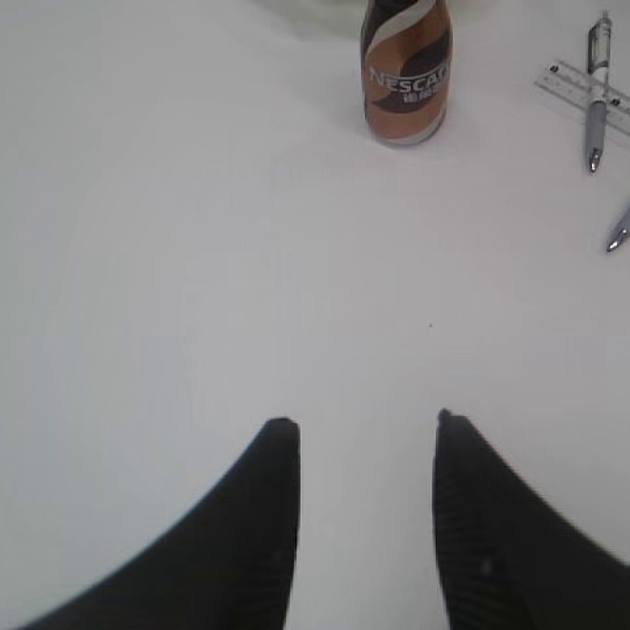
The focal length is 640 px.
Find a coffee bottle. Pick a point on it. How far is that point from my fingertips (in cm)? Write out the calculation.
Where the fingertips would meet: pixel (367, 463), depth ≈ 12.0 cm
Coffee bottle: pixel (404, 74), depth ≈ 39.5 cm
Ahead = object depth - fingertip depth = 39.5 - 12.0 = 27.5 cm
Right of the fingertips ≈ 2.8 cm
Down from the fingertips ≈ -16.5 cm
Distance = √(ahead² + right² + down²) = √(27.5² + 2.8² + (-16.5)²) = 32.2 cm
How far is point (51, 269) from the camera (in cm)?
43.3
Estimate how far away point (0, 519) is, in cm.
36.7
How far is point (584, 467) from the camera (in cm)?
36.1
